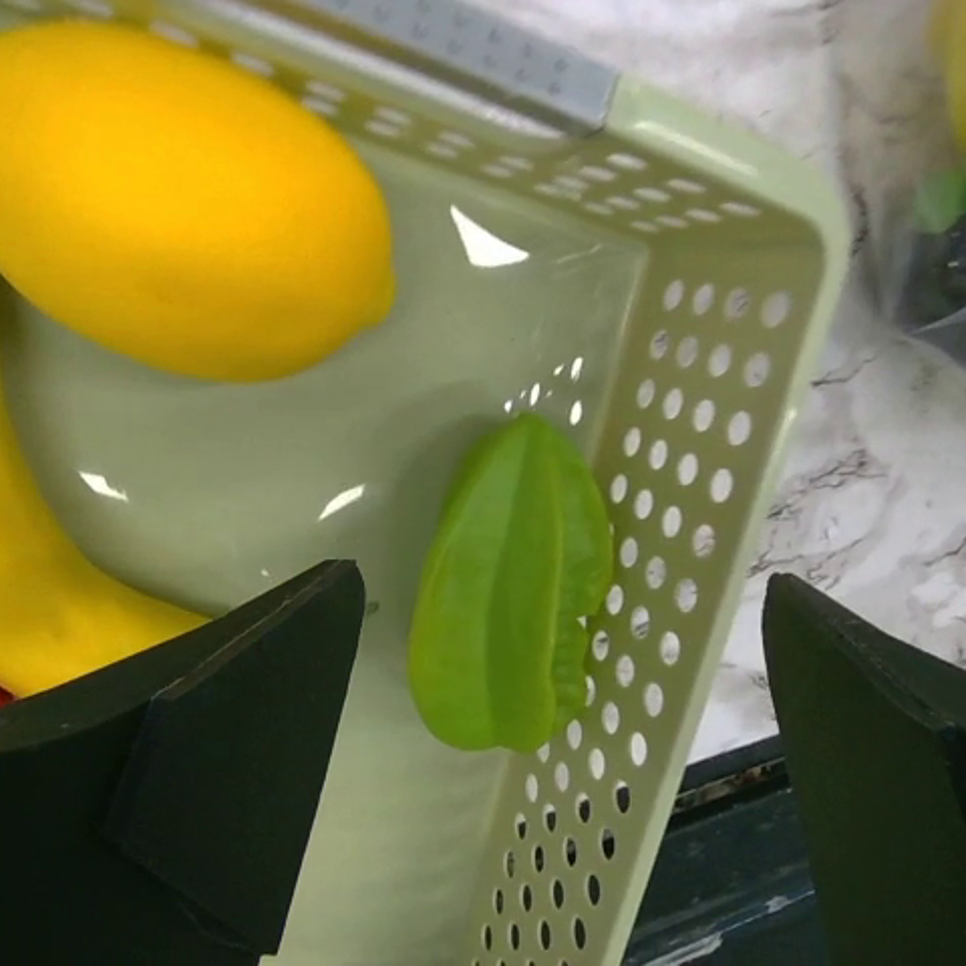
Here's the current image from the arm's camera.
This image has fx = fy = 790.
Q1. Robot, how far are your fingertips from the banana at (21, 584)?
A1. approx. 0.122 metres

Q2. Robot, how far are your fingertips from the lemon at (172, 202)?
A2. approx. 0.099 metres

